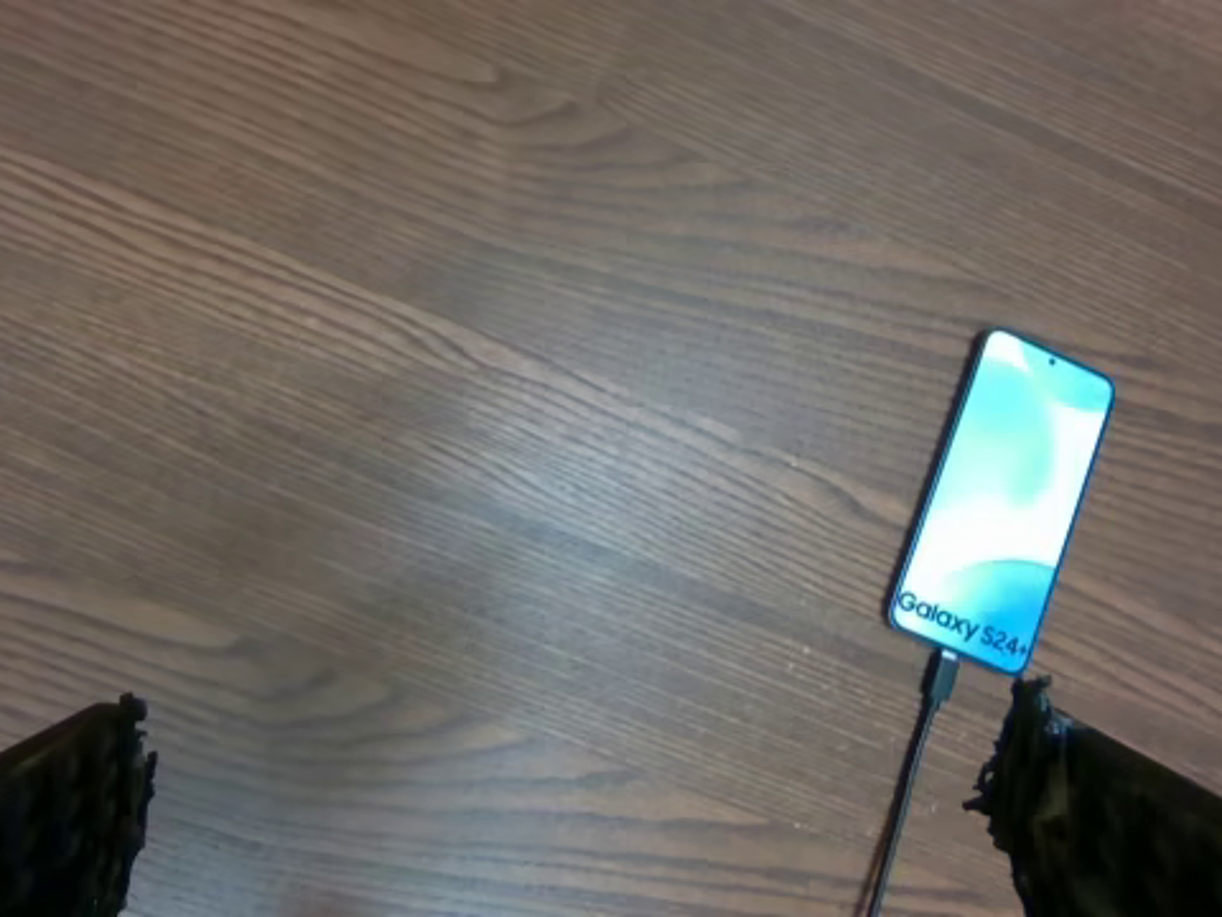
how long is the phone actually, not in the image
Tell me briefly.
Estimated 6.1 inches.

How far does the phone lie from the point of view of this shot? Tell me briefly.
Close to 15.7 inches.

